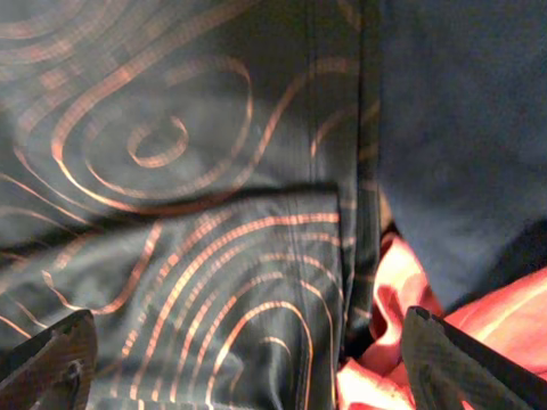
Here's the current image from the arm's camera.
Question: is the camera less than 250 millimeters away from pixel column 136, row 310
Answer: yes

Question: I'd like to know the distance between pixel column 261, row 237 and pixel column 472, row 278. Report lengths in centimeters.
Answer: 8.2

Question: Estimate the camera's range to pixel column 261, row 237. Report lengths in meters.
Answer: 0.161

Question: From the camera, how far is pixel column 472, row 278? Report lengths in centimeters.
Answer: 14.2

